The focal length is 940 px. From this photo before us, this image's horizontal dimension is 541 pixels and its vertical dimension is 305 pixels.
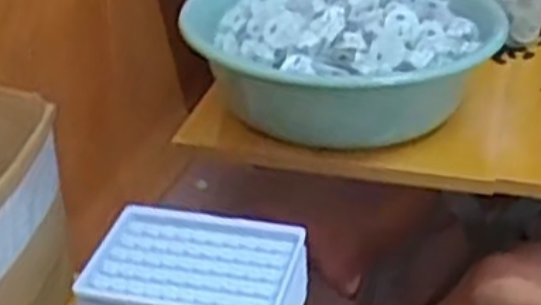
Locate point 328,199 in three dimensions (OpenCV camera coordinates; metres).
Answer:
(0.079, 0.065, 1.285)

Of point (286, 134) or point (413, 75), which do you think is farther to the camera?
point (286, 134)

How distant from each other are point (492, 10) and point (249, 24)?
0.249 metres

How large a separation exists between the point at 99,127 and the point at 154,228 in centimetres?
96.9

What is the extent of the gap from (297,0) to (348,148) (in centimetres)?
16.3

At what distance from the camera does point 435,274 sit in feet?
4.533

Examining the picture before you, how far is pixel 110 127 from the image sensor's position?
161.1 centimetres

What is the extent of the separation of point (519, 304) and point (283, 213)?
499 millimetres

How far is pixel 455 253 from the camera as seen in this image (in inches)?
53.50

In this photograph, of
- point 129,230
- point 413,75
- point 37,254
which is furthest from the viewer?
point 413,75

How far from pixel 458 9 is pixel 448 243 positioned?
20.97 inches

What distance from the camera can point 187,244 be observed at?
63.8cm

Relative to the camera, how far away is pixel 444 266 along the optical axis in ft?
4.506

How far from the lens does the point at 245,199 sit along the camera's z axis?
131.7 cm

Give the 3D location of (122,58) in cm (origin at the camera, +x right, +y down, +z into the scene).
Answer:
(-23.4, -14.8, 150.8)

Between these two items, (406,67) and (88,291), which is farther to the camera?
(406,67)

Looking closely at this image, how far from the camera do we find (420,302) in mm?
1405

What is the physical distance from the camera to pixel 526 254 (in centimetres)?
89.1

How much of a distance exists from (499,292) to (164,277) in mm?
402

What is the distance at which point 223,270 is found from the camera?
61.7 centimetres

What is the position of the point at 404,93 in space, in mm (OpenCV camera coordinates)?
(115, -50, 804)

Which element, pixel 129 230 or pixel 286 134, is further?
pixel 286 134

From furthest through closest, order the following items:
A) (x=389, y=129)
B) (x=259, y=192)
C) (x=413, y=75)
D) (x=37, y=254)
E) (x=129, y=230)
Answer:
(x=259, y=192)
(x=389, y=129)
(x=413, y=75)
(x=129, y=230)
(x=37, y=254)
